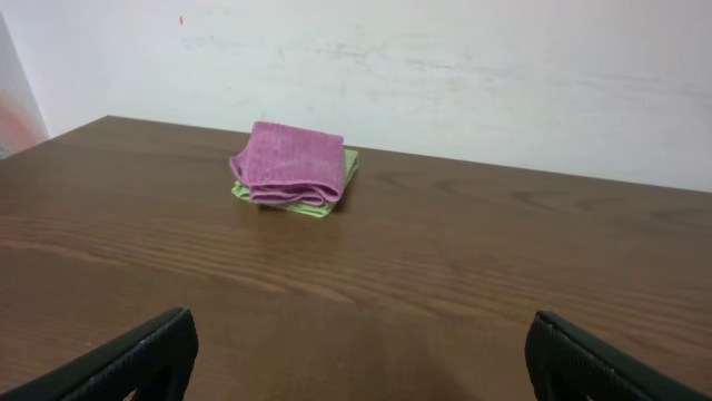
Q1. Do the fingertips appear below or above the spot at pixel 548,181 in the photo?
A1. The fingertips appear below the spot at pixel 548,181 in the photo.

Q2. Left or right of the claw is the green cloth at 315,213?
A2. That's left.

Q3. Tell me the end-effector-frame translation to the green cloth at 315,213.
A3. The gripper should go 53 millimetres to the left, 133 millimetres down and 315 millimetres forward.

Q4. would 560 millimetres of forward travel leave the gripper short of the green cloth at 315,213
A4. No

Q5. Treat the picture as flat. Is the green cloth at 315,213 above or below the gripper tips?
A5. In the picture, the green cloth at 315,213 is above the gripper tips.

